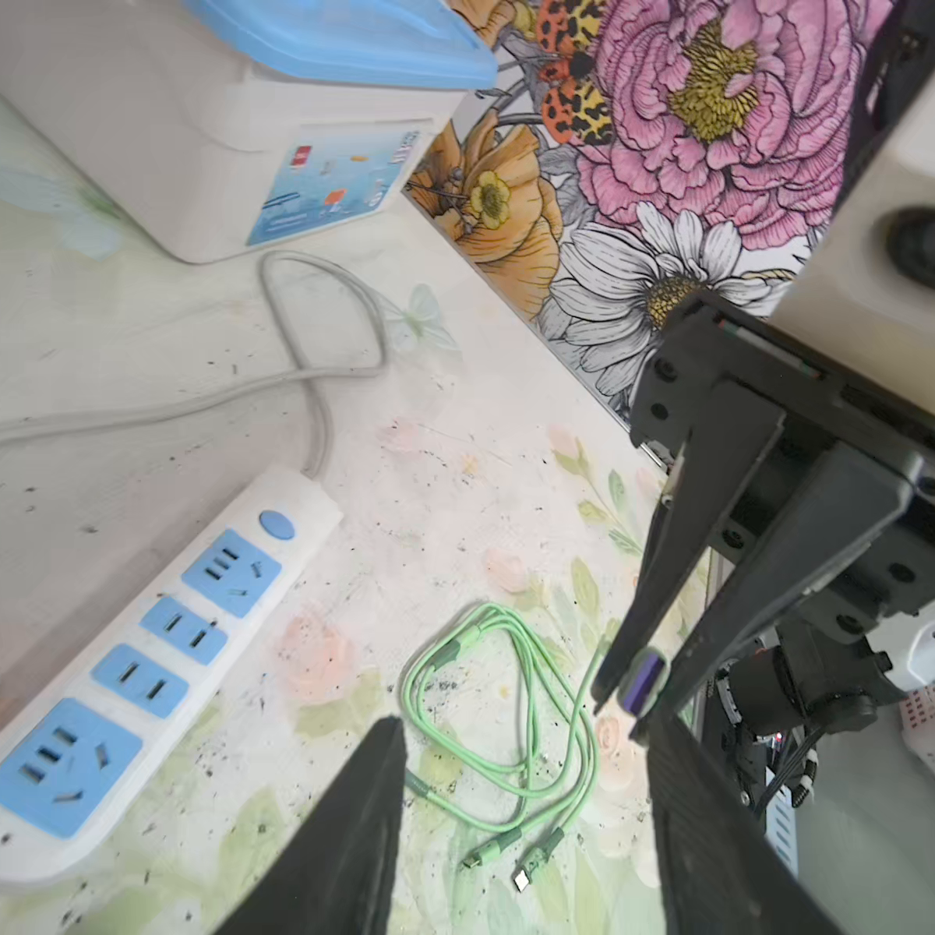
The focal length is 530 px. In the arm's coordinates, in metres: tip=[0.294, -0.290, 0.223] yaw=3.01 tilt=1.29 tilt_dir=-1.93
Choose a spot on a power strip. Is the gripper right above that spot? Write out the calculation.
Power strip: pixel (37, 800)
Where the gripper would land: (216, 876)
Gap right in the image ≈ -0.071 m
Gap up in the image ≈ 0.014 m
Image right, in the arm's axes = (cos(yaw), sin(yaw)) = (cos(3.01), sin(3.01)) = (-0.991, 0.131)
Image up, in the arm's axes = (-sin(yaw), cos(yaw)) = (-0.131, -0.991)
Move = gap right · image right + gap up · image up = -0.071 · (-0.991, 0.131) + 0.014 · (-0.131, -0.991) = (0.069, -0.023) m
Target = tip + move = (0.294, -0.290) + (0.069, -0.023) = (0.363, -0.313) m
Length of the move = √(0.069² + (-0.023)²) = 0.073 m
Lined up (within 0.02 m)? 0.073 ≥ 0.02, so no
